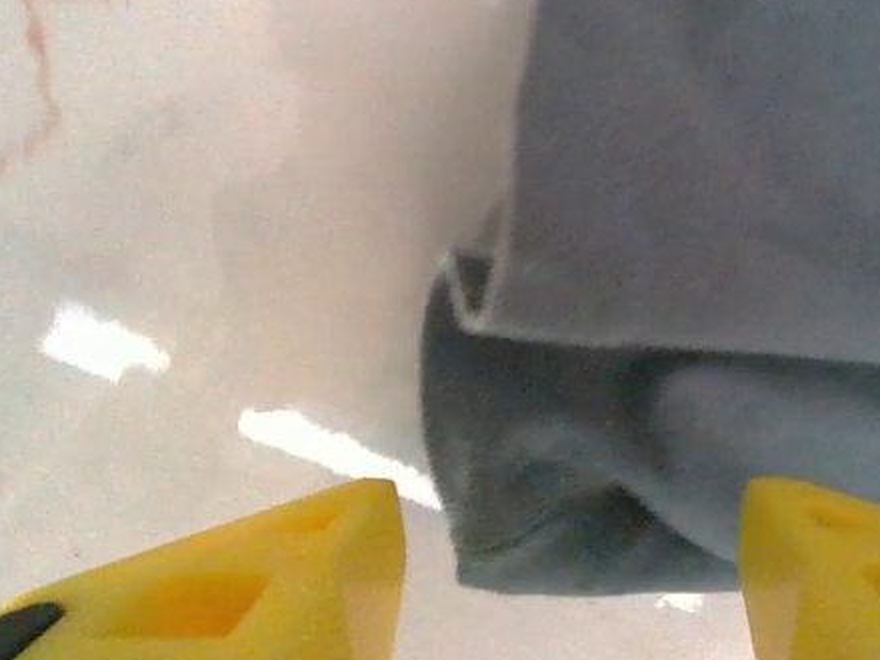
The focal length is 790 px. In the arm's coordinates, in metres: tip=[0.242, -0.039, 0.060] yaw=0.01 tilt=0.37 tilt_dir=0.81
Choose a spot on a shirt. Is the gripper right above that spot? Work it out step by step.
Shirt: at (559, 499)
Spot straight below the gripper: (520, 412)
Error right in the image ~ 0.006 m
Error up in the image ~ -0.016 m
Image right, in the arm's axes = (cos(yaw), sin(yaw)) = (cos(0.01), sin(0.01)) = (1.000, 0.010)
Image up, in the arm's axes = (-sin(yaw), cos(yaw)) = (-0.010, 1.000)
Move = error right * image right + error up * image up = 0.006 * (1.000, 0.010) + (-0.016) * (-0.010, 1.000) = (0.006, -0.016) m
New position = tip + move = (0.242, -0.039) + (0.006, -0.016) = (0.248, -0.055) m
Length of the move = sqrt(0.006**2 + (-0.016)**2) = 0.017 m
Lined up (within 0.02 m)? 0.017 < 0.02, so yes
